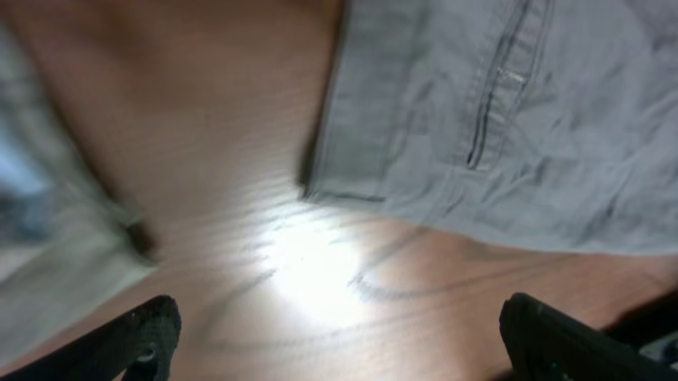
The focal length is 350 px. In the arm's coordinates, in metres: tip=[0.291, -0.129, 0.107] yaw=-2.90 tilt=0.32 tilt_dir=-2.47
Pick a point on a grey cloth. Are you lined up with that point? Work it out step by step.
Grey cloth: pixel (500, 127)
Going straight down, the gripper lands at: (282, 187)
Offset right in the picture ≈ 0.145 m
Offset up in the picture ≈ 0.032 m
Picture right, in the arm's axes = (cos(yaw), sin(yaw)) = (cos(-2.90), sin(-2.90)) = (-0.971, -0.239)
Picture up, in the arm's axes = (-sin(yaw), cos(yaw)) = (0.239, -0.971)
Move = offset right · picture right + offset up · picture up = 0.145 · (-0.971, -0.239) + 0.032 · (0.239, -0.971) = (-0.133, -0.066) m
Goal = tip + move = (0.291, -0.129) + (-0.133, -0.066) = (0.158, -0.195) m
Length of the move = √((-0.133)² + (-0.066)²) = 0.148 m
Lined up (within 0.02 m)? 0.148 ≥ 0.02, so no
